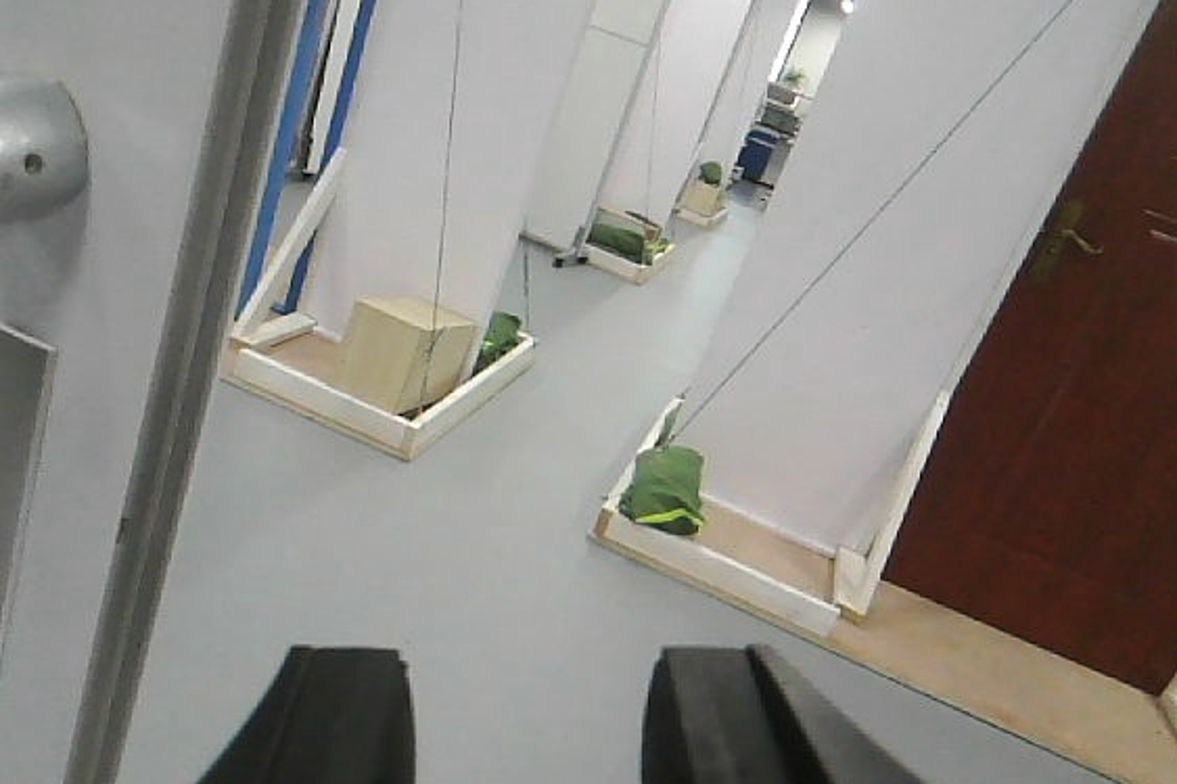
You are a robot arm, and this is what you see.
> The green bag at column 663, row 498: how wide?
0.2 metres
